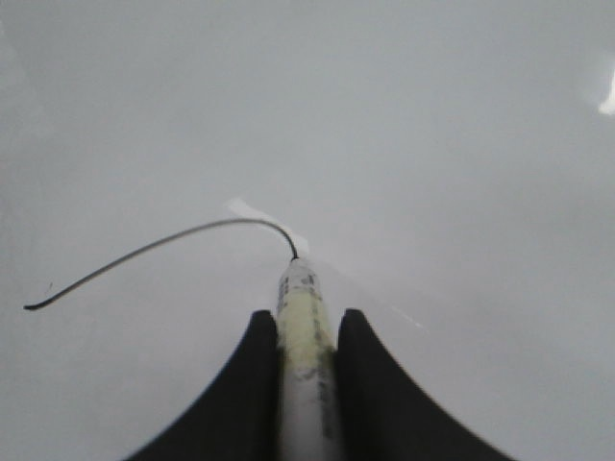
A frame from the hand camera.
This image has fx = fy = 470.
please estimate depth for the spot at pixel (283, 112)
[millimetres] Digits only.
211
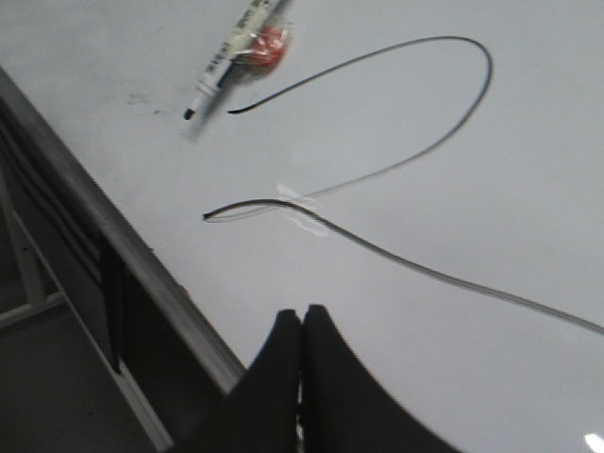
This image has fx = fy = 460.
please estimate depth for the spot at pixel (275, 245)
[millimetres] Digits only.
291
